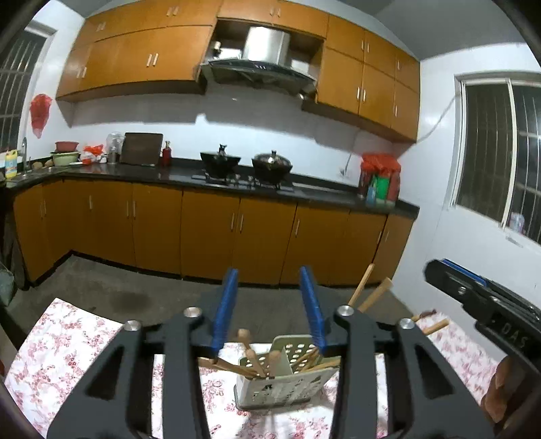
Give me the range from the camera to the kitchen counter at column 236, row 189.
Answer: Somewhere near 1.29 metres.
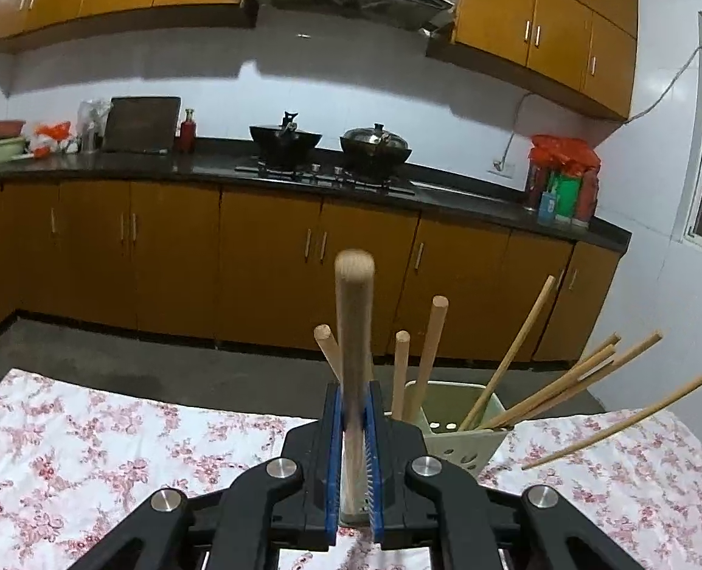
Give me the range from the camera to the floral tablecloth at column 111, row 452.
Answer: Somewhere near 0.32 metres.
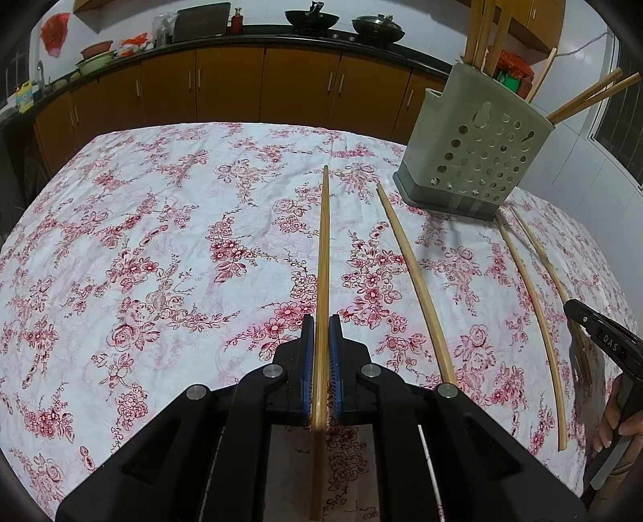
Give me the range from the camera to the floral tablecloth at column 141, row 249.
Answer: Somewhere near 0.14 metres.
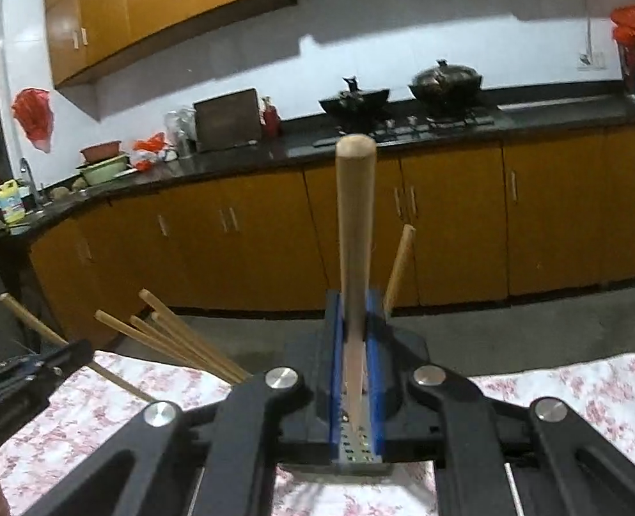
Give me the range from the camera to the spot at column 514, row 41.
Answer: Somewhere near 1.49 metres.
